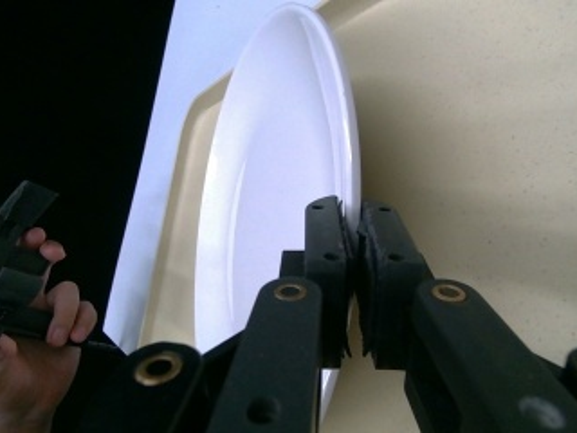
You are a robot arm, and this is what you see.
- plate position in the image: (x=283, y=163)
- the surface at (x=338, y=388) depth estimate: 15.4 cm
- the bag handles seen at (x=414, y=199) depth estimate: no bag handles in view
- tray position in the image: (x=516, y=136)
